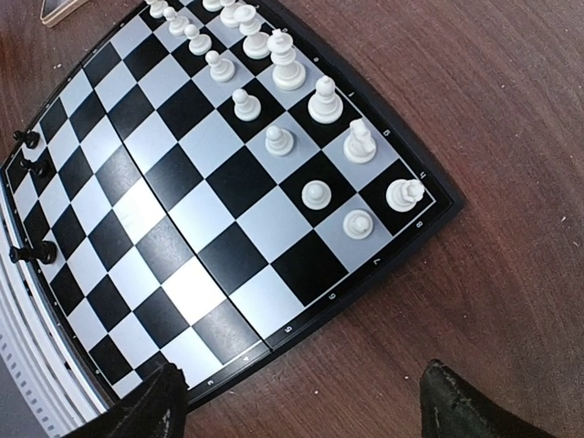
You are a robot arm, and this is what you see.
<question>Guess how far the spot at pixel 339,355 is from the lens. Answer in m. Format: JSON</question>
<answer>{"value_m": 0.182}</answer>
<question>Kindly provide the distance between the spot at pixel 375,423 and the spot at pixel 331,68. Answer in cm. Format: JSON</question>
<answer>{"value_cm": 23.5}</answer>
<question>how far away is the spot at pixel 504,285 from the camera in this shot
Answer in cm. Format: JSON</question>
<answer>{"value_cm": 17.2}</answer>
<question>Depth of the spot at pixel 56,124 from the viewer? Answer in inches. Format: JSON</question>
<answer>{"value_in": 7.7}</answer>
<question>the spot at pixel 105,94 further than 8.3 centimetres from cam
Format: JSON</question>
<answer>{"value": true}</answer>
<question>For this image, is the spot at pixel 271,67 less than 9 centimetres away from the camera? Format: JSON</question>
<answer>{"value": false}</answer>
